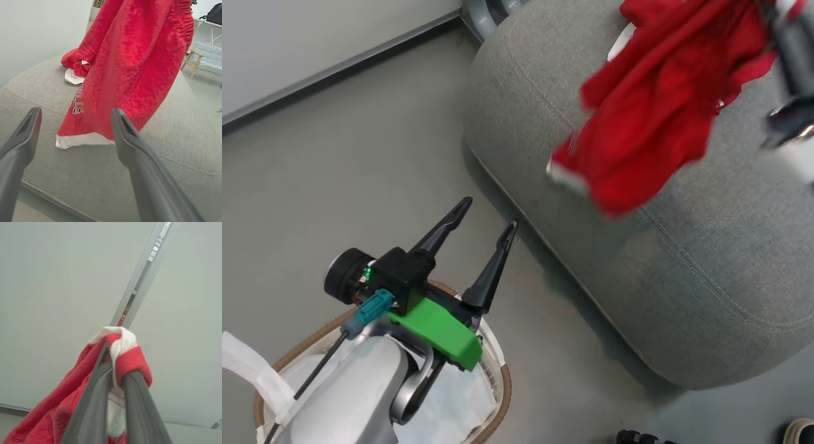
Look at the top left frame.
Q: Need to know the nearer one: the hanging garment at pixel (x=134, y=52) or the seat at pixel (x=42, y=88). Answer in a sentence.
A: Between the seat at pixel (x=42, y=88) and the hanging garment at pixel (x=134, y=52), the nearer to the camera turns out to be the hanging garment.
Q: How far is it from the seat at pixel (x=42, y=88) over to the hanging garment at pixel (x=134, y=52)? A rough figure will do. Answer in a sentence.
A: The direct distance between the seat at pixel (x=42, y=88) and the hanging garment at pixel (x=134, y=52) works out to 240mm.
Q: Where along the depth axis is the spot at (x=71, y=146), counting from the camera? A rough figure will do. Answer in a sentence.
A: The spot at (x=71, y=146) has a depth from the camera of 327mm.
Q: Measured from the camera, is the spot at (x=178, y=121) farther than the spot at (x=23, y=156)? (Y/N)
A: Y.
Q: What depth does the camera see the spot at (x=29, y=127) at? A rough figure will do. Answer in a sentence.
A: The depth at the spot at (x=29, y=127) is 79mm.
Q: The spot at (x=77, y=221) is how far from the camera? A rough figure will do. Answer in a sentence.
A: In this image, the depth of the spot at (x=77, y=221) is roughly 477mm.
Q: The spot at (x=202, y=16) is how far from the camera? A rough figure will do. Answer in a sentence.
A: Along the camera's viewing axis, the spot at (x=202, y=16) is 3238mm out.
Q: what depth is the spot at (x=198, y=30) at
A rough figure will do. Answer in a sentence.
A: In this image, the depth of the spot at (x=198, y=30) is roughly 3275mm.
